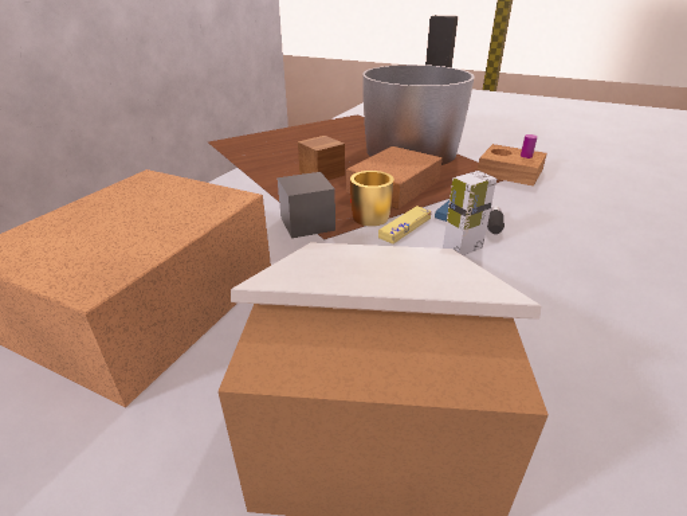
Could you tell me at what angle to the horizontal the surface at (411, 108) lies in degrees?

Approx. 87°

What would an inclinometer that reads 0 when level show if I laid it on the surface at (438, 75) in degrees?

Approx. 88°

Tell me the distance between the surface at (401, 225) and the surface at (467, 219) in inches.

Approx. 3 inches

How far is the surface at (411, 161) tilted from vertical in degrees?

Approx. 90°

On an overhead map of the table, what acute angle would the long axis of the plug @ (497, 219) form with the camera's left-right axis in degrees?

Approx. 74°

